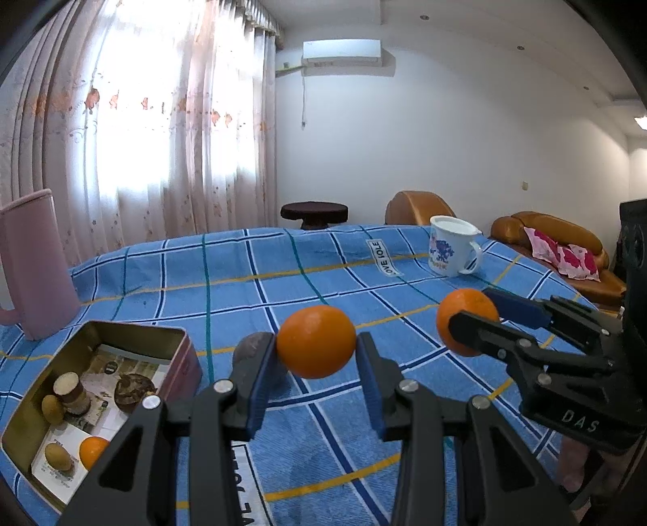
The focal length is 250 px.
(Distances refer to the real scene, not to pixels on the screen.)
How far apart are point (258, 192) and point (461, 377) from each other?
7.236 feet

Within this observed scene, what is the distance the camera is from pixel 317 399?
190 millimetres

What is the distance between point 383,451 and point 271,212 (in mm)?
2469

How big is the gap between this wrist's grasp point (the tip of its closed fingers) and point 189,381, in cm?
12.9

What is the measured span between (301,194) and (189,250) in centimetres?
230.6

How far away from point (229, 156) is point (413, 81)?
6.548ft

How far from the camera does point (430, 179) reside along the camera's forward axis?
2219mm

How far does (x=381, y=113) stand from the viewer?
6.696 feet

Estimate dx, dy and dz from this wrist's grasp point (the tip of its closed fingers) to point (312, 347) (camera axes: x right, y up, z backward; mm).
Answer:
(-1, 4, 26)

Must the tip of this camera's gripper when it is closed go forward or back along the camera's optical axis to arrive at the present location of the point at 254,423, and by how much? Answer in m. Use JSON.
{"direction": "back", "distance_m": 0.063}

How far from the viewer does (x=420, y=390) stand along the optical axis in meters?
0.073

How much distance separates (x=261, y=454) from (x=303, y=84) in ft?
9.440

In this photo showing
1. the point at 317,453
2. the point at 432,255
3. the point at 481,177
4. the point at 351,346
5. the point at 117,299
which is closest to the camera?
the point at 351,346

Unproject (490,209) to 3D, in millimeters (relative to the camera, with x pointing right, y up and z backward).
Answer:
(1949, 755, -2198)

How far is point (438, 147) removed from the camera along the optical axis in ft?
6.792

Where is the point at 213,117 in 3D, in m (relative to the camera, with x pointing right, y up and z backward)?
(-0.707, 1.092, -1.340)

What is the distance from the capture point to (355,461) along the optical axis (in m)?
0.135

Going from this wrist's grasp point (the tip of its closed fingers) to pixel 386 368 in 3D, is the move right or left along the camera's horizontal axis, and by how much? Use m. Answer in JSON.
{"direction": "right", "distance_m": 0.027}

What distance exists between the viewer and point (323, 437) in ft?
0.506

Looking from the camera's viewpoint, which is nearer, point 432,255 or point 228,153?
point 432,255

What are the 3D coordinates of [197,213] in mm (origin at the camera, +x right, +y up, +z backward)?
(-746, 398, -1396)

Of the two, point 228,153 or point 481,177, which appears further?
point 481,177

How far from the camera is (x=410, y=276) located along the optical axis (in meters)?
0.420

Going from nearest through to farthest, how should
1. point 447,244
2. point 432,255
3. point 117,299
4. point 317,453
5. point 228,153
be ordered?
1. point 317,453
2. point 117,299
3. point 447,244
4. point 432,255
5. point 228,153

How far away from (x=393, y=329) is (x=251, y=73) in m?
2.360

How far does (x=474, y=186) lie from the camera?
2.149 m

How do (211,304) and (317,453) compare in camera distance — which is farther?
(211,304)
